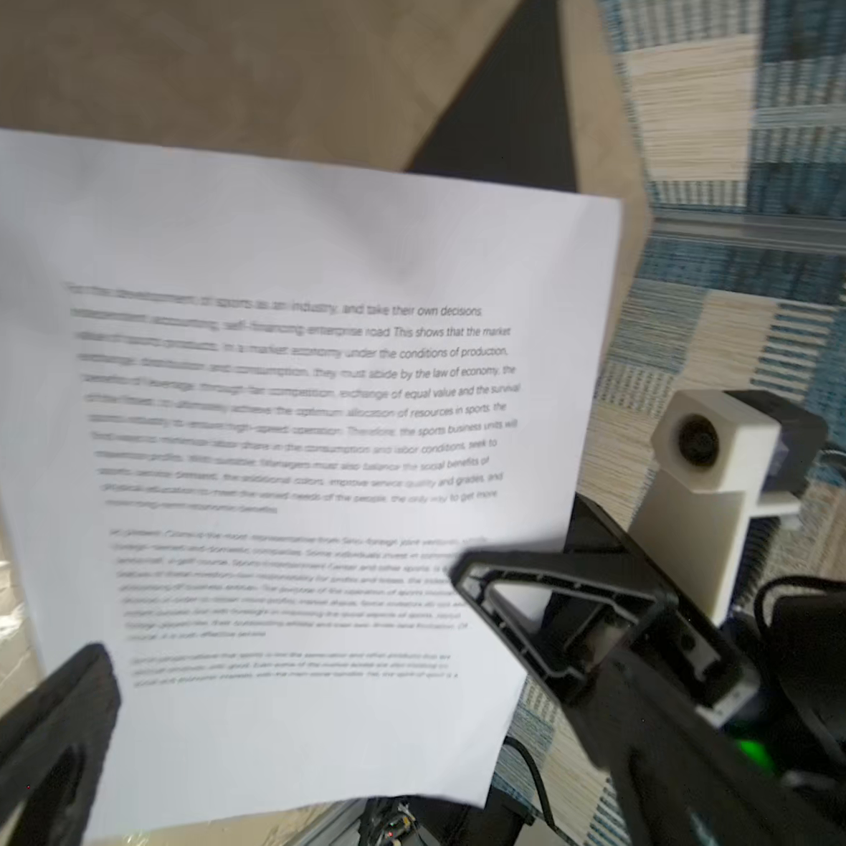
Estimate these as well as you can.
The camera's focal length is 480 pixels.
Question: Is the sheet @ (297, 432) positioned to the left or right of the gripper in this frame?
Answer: left

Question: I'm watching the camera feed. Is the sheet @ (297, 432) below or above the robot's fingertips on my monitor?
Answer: Above.

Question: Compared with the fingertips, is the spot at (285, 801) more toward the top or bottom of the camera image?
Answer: Bottom.

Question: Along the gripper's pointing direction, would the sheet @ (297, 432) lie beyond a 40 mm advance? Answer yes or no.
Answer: Yes.

